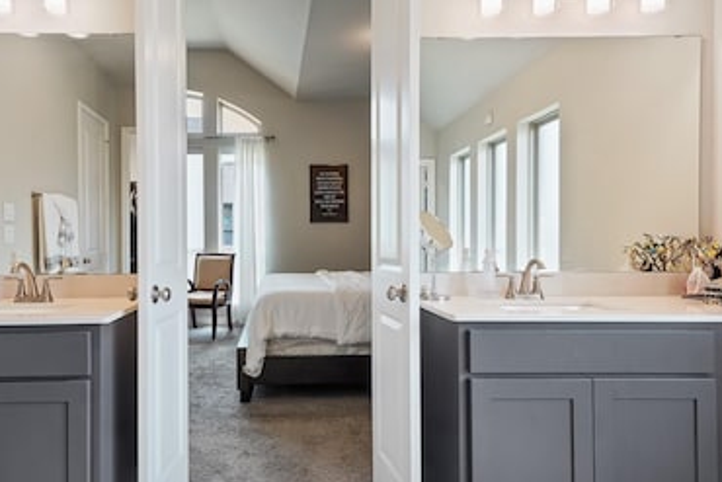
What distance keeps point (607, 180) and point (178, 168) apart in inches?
72.0

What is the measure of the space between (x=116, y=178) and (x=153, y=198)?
29.8 inches

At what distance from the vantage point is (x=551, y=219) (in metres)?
2.82

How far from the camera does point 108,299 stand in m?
2.45

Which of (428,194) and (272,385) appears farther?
(272,385)

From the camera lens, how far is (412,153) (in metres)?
2.09

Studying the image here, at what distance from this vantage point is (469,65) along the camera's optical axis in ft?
8.97

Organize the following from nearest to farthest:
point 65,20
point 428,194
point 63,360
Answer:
point 63,360 → point 65,20 → point 428,194

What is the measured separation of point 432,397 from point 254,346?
6.29 feet

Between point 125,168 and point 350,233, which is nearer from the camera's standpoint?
point 125,168

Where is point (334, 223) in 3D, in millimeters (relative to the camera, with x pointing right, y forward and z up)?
(-345, 7459, 218)

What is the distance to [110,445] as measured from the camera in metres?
1.91

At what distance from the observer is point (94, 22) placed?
7.86ft

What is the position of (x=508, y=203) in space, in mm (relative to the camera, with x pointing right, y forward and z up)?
(657, 2917, 173)

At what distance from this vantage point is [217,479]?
276 cm

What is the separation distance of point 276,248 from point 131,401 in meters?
5.27

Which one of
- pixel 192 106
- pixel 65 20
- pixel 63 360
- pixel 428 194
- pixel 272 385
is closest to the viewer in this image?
pixel 63 360

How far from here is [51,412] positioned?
1.82 metres

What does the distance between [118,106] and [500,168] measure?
178 centimetres

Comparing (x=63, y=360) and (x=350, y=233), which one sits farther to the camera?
(x=350, y=233)

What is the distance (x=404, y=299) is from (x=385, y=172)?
0.54m

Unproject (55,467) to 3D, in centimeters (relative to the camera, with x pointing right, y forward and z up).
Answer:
(-96, 183, -71)

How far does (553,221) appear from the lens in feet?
9.22
